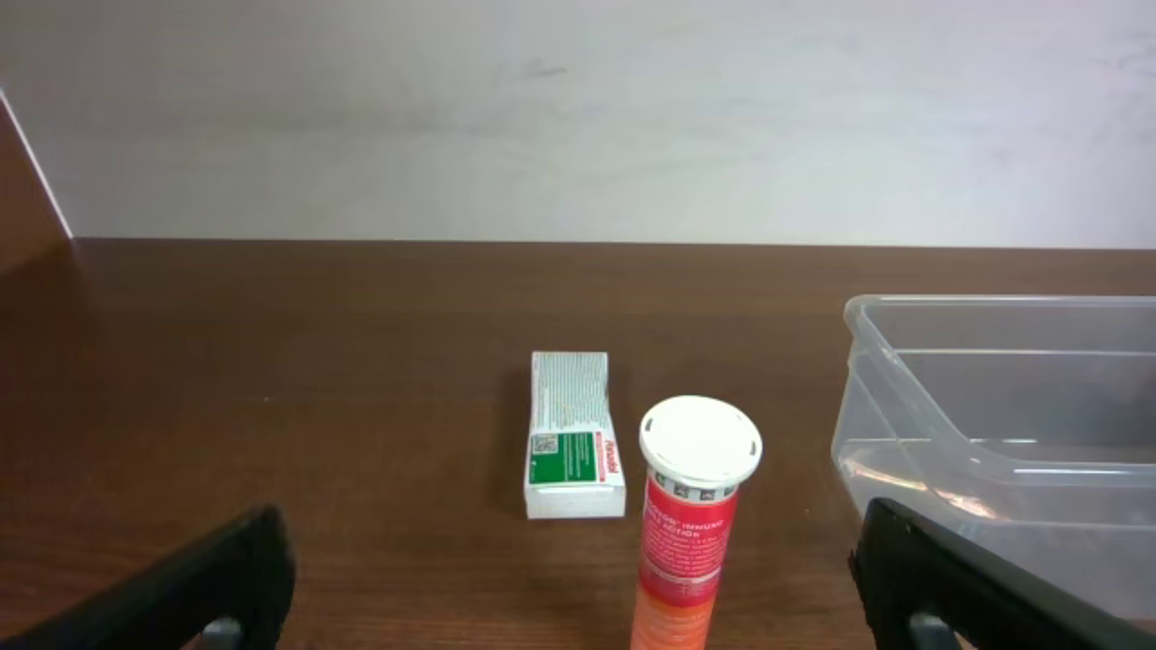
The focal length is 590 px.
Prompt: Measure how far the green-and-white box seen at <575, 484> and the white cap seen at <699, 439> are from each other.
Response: 14.5 centimetres

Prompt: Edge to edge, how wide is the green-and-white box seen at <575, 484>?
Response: 4.5 centimetres

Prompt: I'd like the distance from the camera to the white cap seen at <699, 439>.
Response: 16.2 centimetres

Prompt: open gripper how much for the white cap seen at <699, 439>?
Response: 3.4 centimetres

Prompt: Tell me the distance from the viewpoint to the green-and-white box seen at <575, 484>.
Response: 29.4 centimetres

